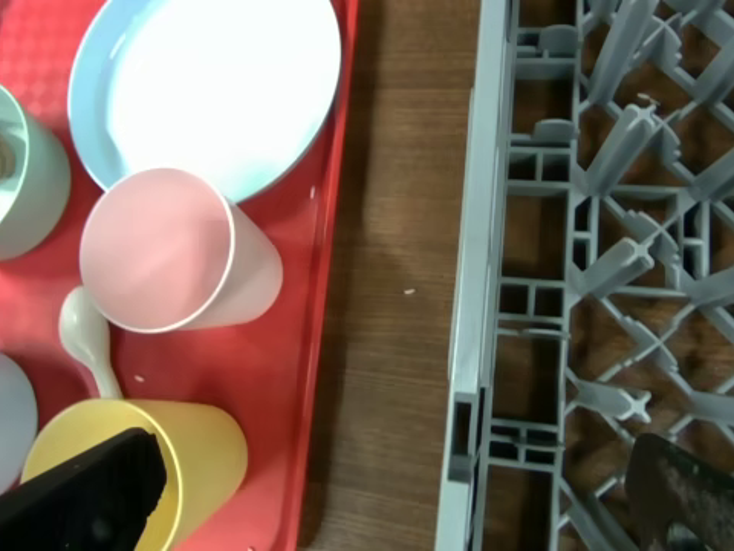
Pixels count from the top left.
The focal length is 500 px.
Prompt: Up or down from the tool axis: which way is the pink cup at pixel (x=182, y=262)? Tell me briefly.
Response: Move the gripper down.

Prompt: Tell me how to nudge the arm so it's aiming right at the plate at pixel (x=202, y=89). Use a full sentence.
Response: The lateral and vertical move bringing the gripper in line with the plate at pixel (x=202, y=89) is 12.5 cm left and 4.7 cm up.

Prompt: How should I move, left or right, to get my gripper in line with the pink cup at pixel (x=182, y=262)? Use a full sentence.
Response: Relative to the end effector, the pink cup at pixel (x=182, y=262) falls on the left.

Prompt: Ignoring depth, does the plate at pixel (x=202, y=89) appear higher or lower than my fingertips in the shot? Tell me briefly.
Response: The plate at pixel (x=202, y=89) is higher in the shot.

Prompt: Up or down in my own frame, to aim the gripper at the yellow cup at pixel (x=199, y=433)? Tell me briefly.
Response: You'd move down.

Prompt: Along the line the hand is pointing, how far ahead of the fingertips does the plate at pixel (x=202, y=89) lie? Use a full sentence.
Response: The approach-axis offset between the TCP and the plate at pixel (x=202, y=89) is 27.4 cm.

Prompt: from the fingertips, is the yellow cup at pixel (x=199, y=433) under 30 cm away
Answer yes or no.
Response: Yes.

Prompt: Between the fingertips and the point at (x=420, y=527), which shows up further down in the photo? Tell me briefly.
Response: In the photo, the point at (x=420, y=527) appears further down.

